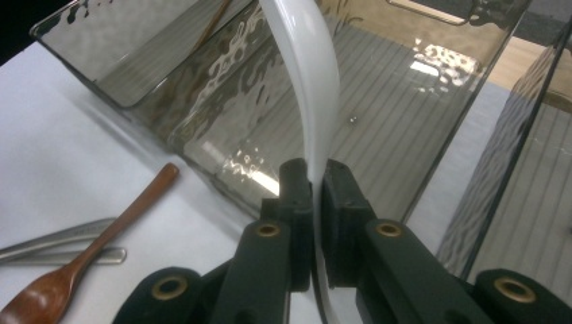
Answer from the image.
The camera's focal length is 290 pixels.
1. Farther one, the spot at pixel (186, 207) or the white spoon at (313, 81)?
That would be the spot at pixel (186, 207).
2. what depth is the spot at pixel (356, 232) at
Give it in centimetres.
Around 7.3 centimetres.
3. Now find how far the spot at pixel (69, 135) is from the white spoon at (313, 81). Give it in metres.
Approximately 0.323 metres.
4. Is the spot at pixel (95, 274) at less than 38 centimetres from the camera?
yes
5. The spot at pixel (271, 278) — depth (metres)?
It's roughly 0.053 metres from the lens.
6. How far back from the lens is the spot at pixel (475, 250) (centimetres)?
Estimated at 14.7 centimetres.
